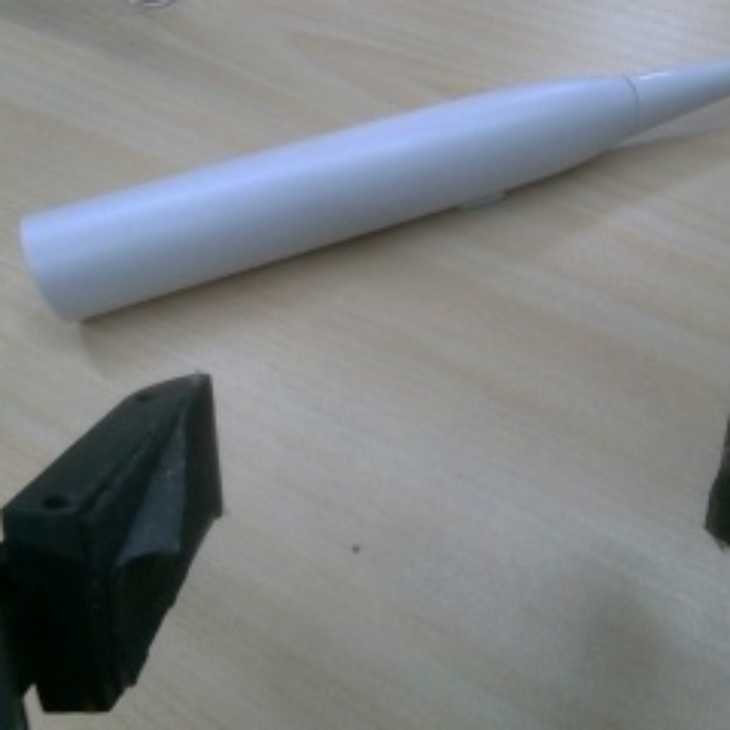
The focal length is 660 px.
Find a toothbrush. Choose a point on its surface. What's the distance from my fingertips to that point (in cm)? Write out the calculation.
Where the fingertips would meet: pixel (458, 415), depth ~ 11.2 cm
Toothbrush: pixel (372, 184), depth ~ 15.6 cm
Ahead = object depth - fingertip depth = 15.6 - 11.2 = 4.4 cm
Right of the fingertips ~ -1.7 cm
Down from the fingertips ~ -5.1 cm
Distance = sqrt(ahead**2 + right**2 + down**2) = sqrt(4.4**2 + (-1.7)**2 + (-5.1)**2) = 6.9 cm
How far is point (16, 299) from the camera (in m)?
0.165
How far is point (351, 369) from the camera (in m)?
0.149
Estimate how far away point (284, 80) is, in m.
0.198
